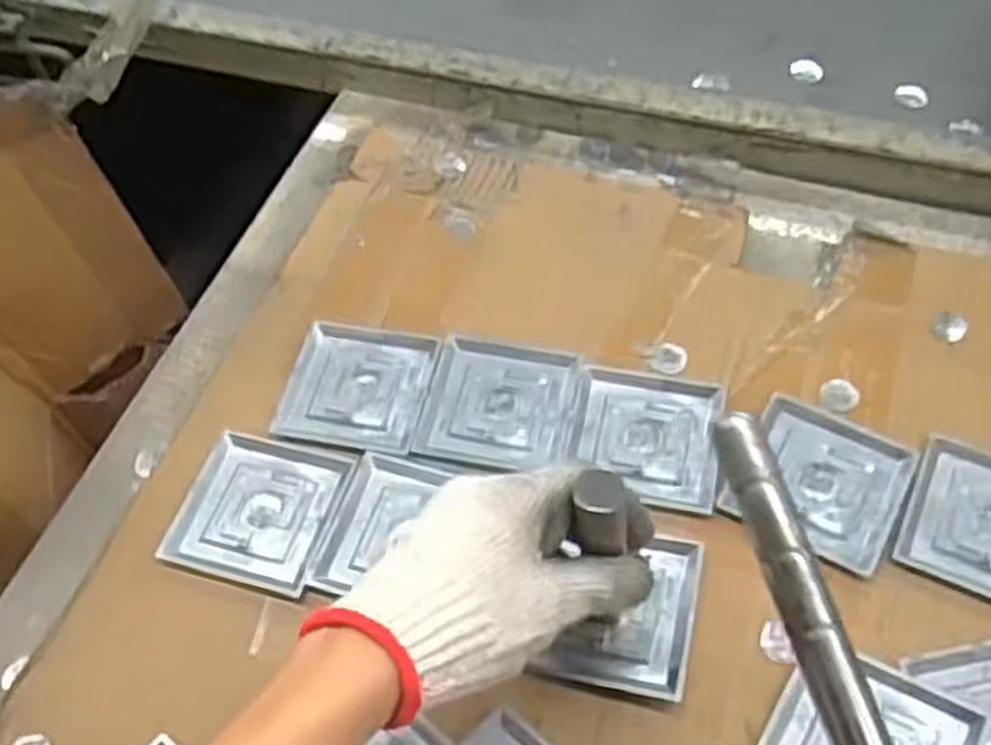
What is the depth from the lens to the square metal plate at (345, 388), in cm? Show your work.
Edge pixels: (288, 378), (424, 400)
Physical size parallel to the image plane ≈ 8.9 cm
Size in pixels = √((424 − 288)² + (400 − 378)²) = 138 px
Focal length ≈ 980 px
Distance from the camera = focal length × physical size / size in pixels = 980 × 8.9 / 138 = 63.2 cm
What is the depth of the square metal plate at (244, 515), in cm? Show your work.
Edge pixels: (286, 442), (227, 580)
Physical size parallel to the image plane ≈ 8.9 cm
Size in pixels = √((286 − 227)² + (580 − 442)²) = 150 px
Distance from the camera = focal length × physical size / size in pixels = 980 × 8.9 / 150 = 58.1 cm
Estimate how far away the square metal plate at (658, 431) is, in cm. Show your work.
Edge pixels: (577, 439), (717, 460)
Physical size parallel to the image plane ≈ 8.6 cm
Size in pixels = √((717 − 577)² + (460 − 439)²) = 142 px
Distance from the camera = focal length × physical size / size in pixels = 980 × 8.6 / 142 = 59.4 cm
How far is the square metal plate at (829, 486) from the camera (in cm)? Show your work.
Edge pixels: (758, 420), (909, 488)
Physical size parallel to the image plane ≈ 9.7 cm
Size in pixels = √((909 − 758)² + (488 − 420)²) = 166 px
Distance from the camera = focal length × physical size / size in pixels = 980 × 9.7 / 166 = 57.3 cm
